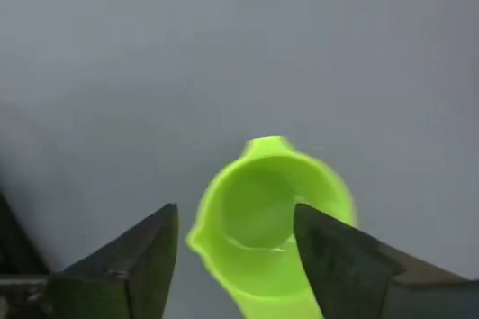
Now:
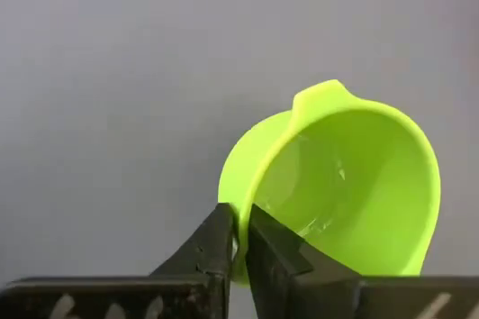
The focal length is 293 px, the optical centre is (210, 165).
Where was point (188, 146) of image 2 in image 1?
[240, 121]
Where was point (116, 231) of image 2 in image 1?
[167, 185]
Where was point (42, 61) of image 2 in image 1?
[131, 32]
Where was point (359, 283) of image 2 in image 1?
on the gripper
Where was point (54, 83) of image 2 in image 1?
[137, 51]
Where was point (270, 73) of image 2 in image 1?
[320, 67]
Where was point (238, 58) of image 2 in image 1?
[294, 50]
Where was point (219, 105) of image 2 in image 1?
[271, 90]
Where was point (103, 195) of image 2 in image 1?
[161, 152]
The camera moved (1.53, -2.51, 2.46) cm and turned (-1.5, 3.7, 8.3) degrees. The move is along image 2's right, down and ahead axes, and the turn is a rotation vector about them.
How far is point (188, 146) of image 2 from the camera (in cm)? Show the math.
Same point in image 1: (240, 121)
Lens distortion: small
Without the rotation = (240, 121) rotated by (1.5, -3.7, -8.3) degrees = (214, 111)
Parallax in y = 111 − 146 = -35 px
Pixels from centre = 111 − 165 = -54 px
Depth = (focal length × move down − pixels from centre × move ahead) ÷ parallax = (293 × (-2.51) − (-54) × 2.46) ÷ (-35) = (-735.43 − (-132.84)) ÷ (-35) = -602.59 ÷ (-35) = 17.2 cm
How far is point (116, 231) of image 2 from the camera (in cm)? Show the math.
Same point in image 1: (167, 185)
Lens distortion: small
Without the rotation = (167, 185) rotated by (1.5, -3.7, -8.3) degrees = (150, 185)
Parallax in y = 185 − 231 = -46 px
Pixels from centre = 185 − 165 = 20 px
Depth = (focal length × move down − pixels from centre × move ahead) ÷ parallax = (293 × (-2.51) − 20 × 2.46) ÷ (-46) = (-735.43 − 49.2) ÷ (-46) = -784.63 ÷ (-46) = 17.1 cm
